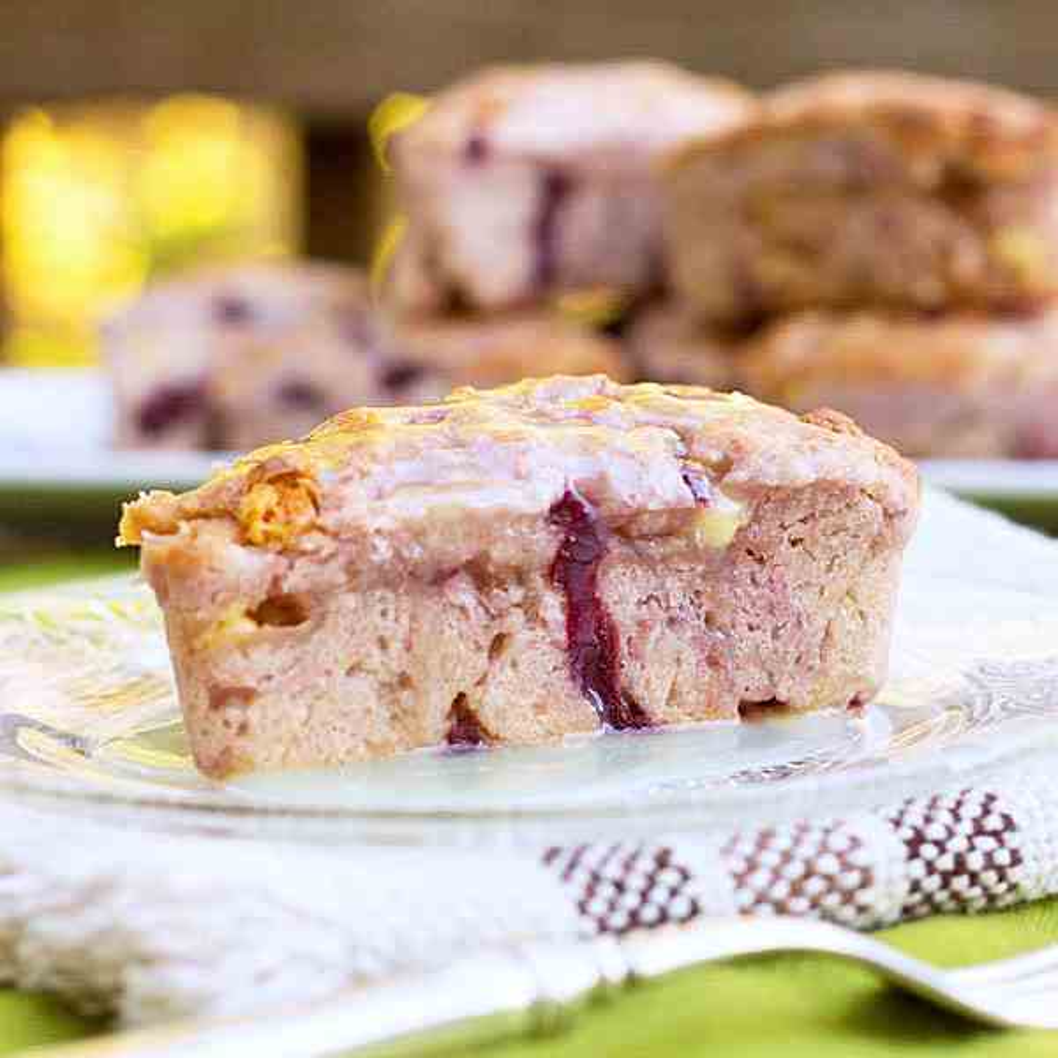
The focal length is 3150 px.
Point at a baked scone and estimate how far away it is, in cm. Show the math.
Position in the image: (524, 575)
Edge pixels: (164, 610), (912, 526)
Apparent size = sqrt((912 - 164)**2 + (610 - 526)**2) = 753 px
Actual size ~ 9.2 cm
Distance = focal length * actual size / apparent size = 3150 * 9.2 / 753 = 38.5 cm
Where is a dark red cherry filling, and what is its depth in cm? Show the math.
Position in the image: (589, 616)
Edge pixels: (566, 491), (616, 729)
Apparent size = sqrt((616 - 566)**2 + (729 - 491)**2) = 243 px
Actual size ~ 3.0 cm
Distance = focal length * actual size / apparent size = 3150 * 3.0 / 243 = 38.9 cm
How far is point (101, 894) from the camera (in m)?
0.333
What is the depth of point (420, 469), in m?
0.374
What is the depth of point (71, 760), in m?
0.367
